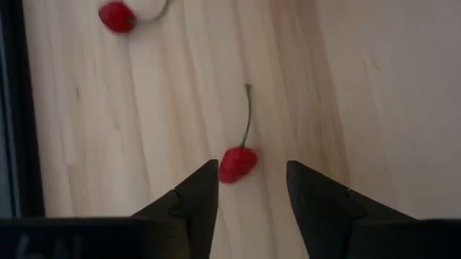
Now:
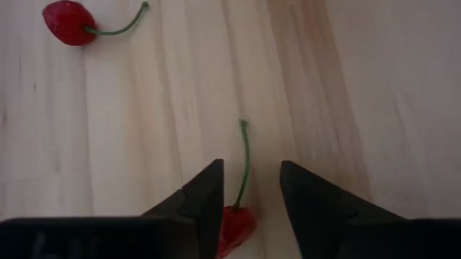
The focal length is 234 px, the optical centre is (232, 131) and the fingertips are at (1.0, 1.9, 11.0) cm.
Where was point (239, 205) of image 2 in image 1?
[244, 145]
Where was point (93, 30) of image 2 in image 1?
[134, 21]
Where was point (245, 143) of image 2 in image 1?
[249, 103]
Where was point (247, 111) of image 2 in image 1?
[250, 77]
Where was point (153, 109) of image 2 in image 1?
[181, 81]
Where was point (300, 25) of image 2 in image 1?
[291, 10]
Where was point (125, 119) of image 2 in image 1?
[162, 89]
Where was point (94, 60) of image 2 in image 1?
[135, 44]
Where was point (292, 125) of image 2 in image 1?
[284, 88]
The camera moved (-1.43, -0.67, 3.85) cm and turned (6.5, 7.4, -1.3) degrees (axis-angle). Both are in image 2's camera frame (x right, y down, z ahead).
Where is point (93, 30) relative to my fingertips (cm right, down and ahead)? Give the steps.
Match in image 1: (134, 21)
Lens distortion: small, but the point shifts too little to triangulate reliably
Depth by eye ≈ 13.9 cm
Right of the camera ≈ -8.4 cm
Down from the camera ≈ -6.1 cm
From the fingertips = (right, down, depth) − fingertips = (-8.4, -6.1, 13.9) − (1.0, 1.9, 11.0) = (-9.4, -8.0, 2.9) cm
Is that point where the fingertips would close? no
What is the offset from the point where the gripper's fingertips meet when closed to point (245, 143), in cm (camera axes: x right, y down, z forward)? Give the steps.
Match in image 1: (249, 103)
Lens distortion: small
Corrected for the turn = (249, 103) rotated by (-6.5, -7.4, 1.3) degrees = (219, 130)
Parallax in x = 219 − 245 = -26 px
Pixels from centre = 219 − 232 = -13 px
Depth = (focal length × move right − pixels from centre × move ahead) / parallax = (234 × (-1.43) − (-13) × 3.85) / (-26) = (-334.62 − (-50.05)) / (-26) = -284.57 / (-26) = 10.9 cm
Right of the camera = (x − centre x) × depth / focal length = (245 − 232) × 10.9 / 234 = 0.6 cm
Down from the camera = (y − centre y) × depth / focal length = (143 − 131) × 10.9 / 234 = 0.6 cm
From the fingertips = (right, down, depth) − fingertips = (0.6, 0.6, 10.9) − (1.0, 1.9, 11.0) = (-0.4, -1.3, -0.1) cm
Is that point where the fingertips would close? maybe
